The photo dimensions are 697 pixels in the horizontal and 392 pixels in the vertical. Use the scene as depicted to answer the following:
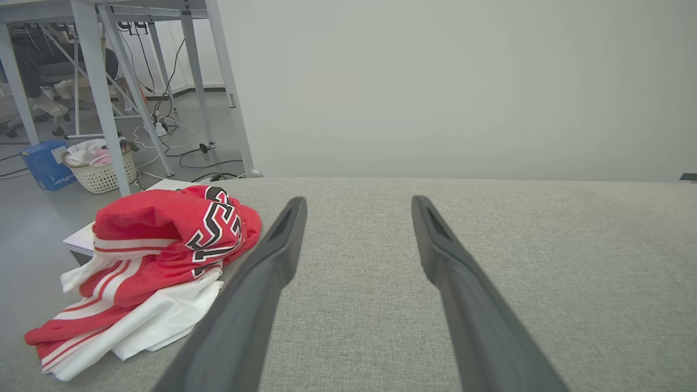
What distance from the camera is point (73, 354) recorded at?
0.21 m

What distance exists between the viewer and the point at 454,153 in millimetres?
653

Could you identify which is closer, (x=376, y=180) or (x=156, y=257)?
(x=156, y=257)

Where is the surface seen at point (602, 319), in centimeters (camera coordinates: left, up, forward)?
(-22.6, -11.8, 22.3)

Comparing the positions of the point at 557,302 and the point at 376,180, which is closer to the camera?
the point at 557,302

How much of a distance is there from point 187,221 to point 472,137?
1.996ft

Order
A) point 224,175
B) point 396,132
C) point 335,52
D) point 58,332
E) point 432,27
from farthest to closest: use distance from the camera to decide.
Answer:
1. point 224,175
2. point 396,132
3. point 335,52
4. point 432,27
5. point 58,332

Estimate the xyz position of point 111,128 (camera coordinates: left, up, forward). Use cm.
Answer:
(79.7, 19.8, 86.7)

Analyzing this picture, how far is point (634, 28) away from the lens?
47.4 cm

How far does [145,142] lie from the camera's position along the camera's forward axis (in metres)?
1.64

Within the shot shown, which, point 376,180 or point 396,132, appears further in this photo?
point 396,132

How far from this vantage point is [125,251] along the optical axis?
23.4cm

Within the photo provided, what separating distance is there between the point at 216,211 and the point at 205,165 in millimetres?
1267

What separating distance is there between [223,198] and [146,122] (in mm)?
1132

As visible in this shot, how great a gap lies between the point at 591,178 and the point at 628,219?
38.6cm

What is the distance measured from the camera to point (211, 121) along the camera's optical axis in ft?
6.58

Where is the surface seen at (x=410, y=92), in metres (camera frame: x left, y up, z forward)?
(-0.140, 0.212, 0.590)

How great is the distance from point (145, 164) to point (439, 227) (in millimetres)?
1667

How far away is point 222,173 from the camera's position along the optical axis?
127.8 cm

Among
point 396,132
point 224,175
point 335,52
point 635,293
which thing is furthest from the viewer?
point 224,175

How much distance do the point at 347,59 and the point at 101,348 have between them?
1.911 ft

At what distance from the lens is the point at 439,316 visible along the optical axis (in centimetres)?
23.5

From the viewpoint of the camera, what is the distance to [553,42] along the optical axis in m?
0.51
